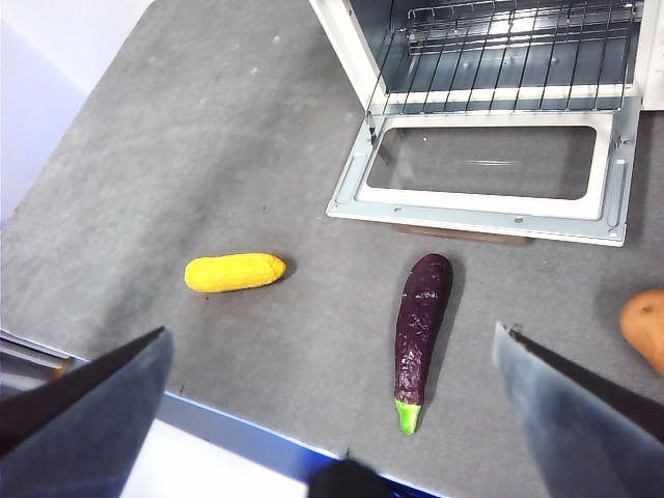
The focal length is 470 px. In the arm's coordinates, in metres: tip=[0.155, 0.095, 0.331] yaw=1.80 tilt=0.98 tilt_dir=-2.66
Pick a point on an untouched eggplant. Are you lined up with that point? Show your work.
Untouched eggplant: pixel (420, 323)
Going straight down, the gripper lands at: (472, 476)
Gap right in the image: about -0.025 m
Gap up in the image: about 0.125 m
Image right, in the arm's axes = (cos(yaw), sin(yaw)) = (cos(1.80), sin(1.80)) = (-0.227, 0.974)
Image up, in the arm's axes = (-sin(yaw), cos(yaw)) = (-0.974, -0.227)
Move = gap right * image right + gap up * image up = -0.025 * (-0.227, 0.974) + 0.125 * (-0.974, -0.227) = (-0.116, -0.053) m
Goal = tip + move = (0.155, 0.095) + (-0.116, -0.053) = (0.039, 0.042) m
Length of the move = sqrt((-0.116)^2 + (-0.053)^2) = 0.128 m
Lined up (within 0.02 m)? 0.128 >= 0.02, so no
